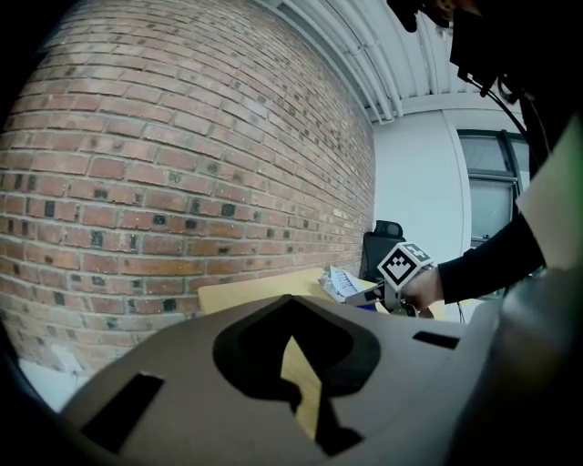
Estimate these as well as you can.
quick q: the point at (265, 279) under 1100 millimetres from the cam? yes
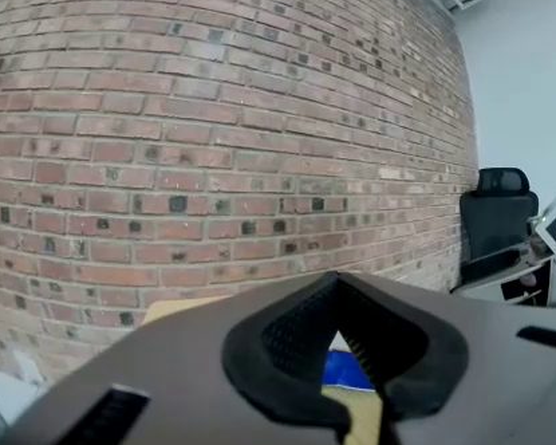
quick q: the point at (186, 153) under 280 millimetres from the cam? no
